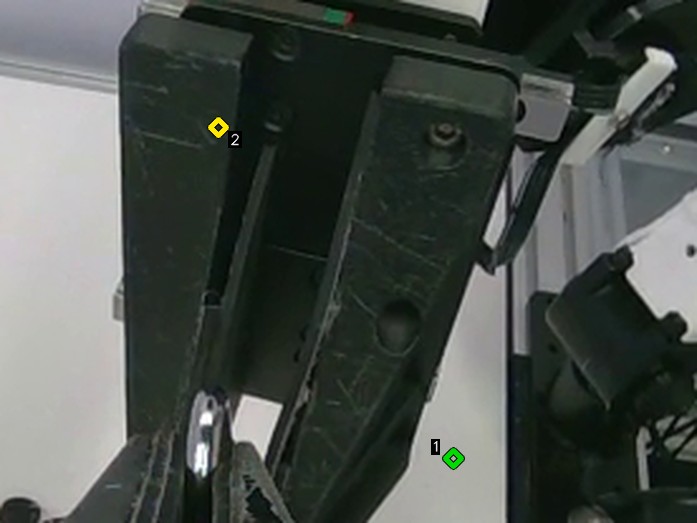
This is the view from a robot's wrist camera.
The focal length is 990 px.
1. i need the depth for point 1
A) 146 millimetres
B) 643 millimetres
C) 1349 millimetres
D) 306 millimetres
B)
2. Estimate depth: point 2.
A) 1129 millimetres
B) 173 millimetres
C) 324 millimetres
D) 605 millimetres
B)
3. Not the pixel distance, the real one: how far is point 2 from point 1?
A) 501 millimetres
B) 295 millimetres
A)
